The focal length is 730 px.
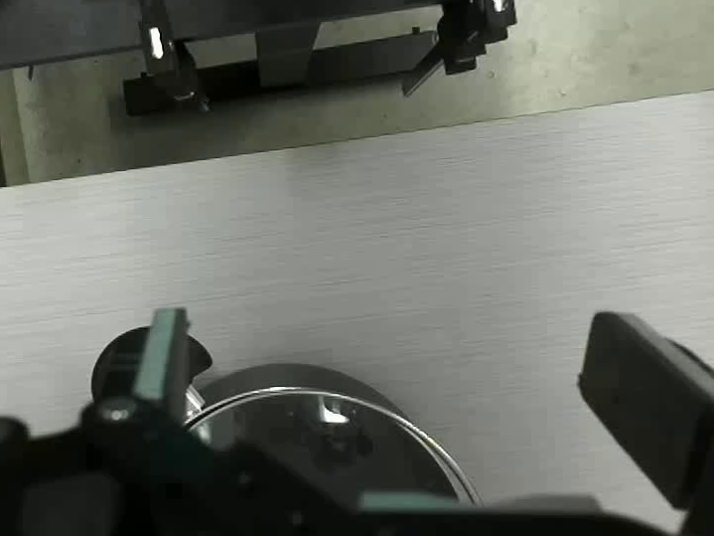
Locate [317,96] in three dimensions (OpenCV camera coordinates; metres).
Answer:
(-0.081, -0.342, 1.453)

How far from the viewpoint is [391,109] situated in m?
1.471

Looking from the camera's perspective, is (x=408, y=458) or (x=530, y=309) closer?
(x=408, y=458)

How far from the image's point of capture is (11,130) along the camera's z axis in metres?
1.380

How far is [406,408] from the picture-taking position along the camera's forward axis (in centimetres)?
60.8

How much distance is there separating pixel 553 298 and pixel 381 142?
18.5cm

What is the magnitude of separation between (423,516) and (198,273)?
50.0 centimetres

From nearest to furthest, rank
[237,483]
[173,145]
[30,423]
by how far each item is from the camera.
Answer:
[237,483], [30,423], [173,145]

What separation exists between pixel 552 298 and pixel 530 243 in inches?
1.90

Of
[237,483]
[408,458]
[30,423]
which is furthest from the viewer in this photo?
[30,423]

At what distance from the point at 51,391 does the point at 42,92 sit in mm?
1024

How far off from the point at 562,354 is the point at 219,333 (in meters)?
0.276

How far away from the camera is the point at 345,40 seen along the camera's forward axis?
1.437 meters

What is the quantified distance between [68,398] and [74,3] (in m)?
0.313

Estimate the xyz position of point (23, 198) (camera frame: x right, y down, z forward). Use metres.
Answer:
(-0.270, -0.056, 0.559)

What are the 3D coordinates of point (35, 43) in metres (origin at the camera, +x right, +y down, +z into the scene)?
(-0.239, -0.168, 0.514)

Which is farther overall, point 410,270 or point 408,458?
point 410,270

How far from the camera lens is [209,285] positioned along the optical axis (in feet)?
1.908

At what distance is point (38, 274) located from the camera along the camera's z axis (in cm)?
56.6

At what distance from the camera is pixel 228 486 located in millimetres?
91

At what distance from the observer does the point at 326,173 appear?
583mm

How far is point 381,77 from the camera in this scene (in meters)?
1.433

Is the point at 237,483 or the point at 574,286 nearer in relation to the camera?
the point at 237,483
